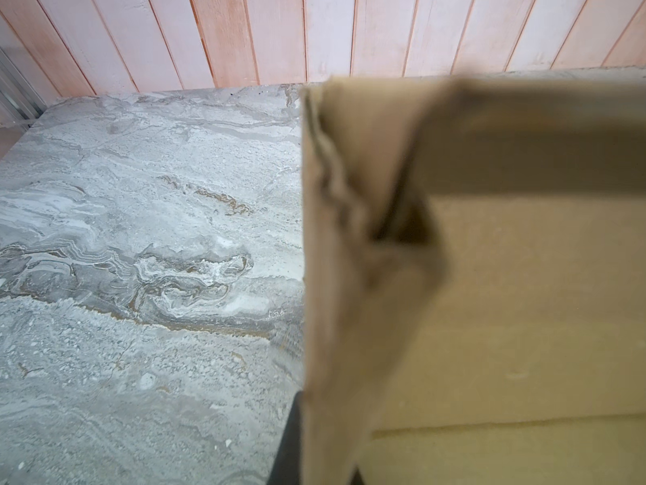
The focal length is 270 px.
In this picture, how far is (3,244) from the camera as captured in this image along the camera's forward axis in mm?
248

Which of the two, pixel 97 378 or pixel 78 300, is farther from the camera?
pixel 78 300

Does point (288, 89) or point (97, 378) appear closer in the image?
point (97, 378)

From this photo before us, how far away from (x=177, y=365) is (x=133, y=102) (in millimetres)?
376

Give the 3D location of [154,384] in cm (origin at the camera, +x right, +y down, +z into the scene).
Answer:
(-11.6, 9.1, 17.9)

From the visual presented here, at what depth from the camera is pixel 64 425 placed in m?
0.165

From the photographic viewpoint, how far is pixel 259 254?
0.779ft

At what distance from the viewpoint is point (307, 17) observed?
0.356m

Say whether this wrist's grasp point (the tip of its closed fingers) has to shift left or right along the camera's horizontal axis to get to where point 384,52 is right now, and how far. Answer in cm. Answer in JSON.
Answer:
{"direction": "right", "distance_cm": 8.9}

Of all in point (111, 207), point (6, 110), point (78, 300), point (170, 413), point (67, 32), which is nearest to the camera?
point (170, 413)

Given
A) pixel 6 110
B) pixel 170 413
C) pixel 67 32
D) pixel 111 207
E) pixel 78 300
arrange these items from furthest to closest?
pixel 6 110 > pixel 67 32 > pixel 111 207 > pixel 78 300 > pixel 170 413

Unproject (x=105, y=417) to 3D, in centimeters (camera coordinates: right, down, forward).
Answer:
(-14.1, 10.6, 16.8)

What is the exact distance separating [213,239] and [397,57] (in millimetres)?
348

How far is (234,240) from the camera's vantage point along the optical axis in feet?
0.807

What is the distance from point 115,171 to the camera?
0.303m

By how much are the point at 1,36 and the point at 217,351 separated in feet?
1.660

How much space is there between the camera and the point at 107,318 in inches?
8.09

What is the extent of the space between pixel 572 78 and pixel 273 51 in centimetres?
41.9

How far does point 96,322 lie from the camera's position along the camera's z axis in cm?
20.4

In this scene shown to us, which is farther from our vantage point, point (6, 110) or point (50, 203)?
point (6, 110)

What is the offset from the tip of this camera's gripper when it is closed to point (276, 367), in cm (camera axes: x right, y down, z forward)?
(-2.8, 2.7, 9.2)

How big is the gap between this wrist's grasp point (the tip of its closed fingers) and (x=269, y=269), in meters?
0.146

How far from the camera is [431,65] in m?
0.402

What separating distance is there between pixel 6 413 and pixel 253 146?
0.292 metres

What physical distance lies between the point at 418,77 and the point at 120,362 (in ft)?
1.561

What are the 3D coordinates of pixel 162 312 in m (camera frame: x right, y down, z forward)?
(-0.127, 0.052, 0.208)

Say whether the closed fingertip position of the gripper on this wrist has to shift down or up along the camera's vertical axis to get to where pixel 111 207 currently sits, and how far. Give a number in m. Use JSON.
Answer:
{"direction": "up", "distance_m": 0.087}
